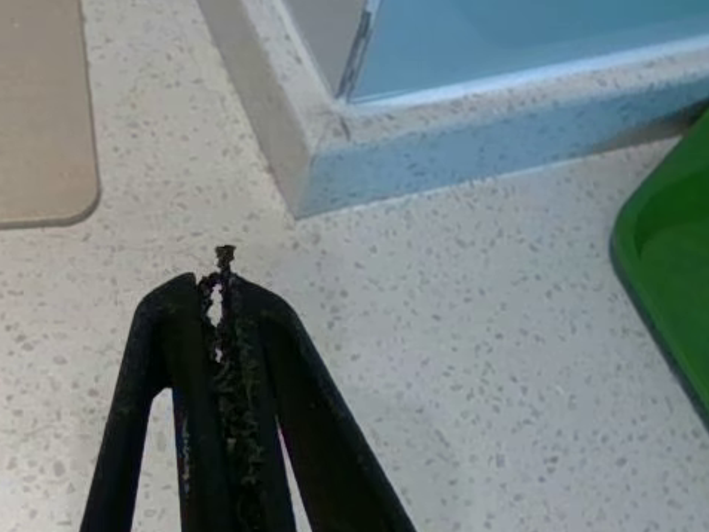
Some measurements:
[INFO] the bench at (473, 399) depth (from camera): 31.2 centimeters
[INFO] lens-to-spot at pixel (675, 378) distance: 33.9 centimeters
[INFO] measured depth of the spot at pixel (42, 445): 26.6 centimeters
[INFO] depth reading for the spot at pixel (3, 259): 29.4 centimeters
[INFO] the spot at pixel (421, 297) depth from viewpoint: 33.2 centimeters
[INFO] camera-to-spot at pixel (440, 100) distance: 34.4 centimeters
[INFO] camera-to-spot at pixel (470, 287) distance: 33.9 centimeters
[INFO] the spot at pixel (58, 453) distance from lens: 26.6 centimeters
